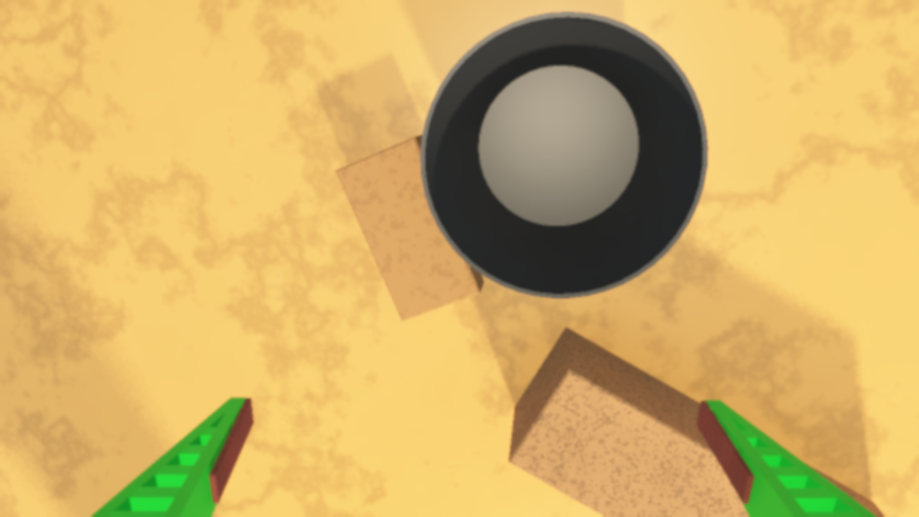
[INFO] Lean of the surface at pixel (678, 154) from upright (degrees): 9°
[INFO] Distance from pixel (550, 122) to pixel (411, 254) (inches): 3 inches
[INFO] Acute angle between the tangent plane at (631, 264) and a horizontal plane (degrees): 86°
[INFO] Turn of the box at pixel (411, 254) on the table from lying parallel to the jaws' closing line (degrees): 66°
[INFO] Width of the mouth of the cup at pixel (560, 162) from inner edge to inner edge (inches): 3 inches
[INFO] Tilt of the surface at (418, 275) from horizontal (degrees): 0°
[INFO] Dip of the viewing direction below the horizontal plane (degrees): 75°
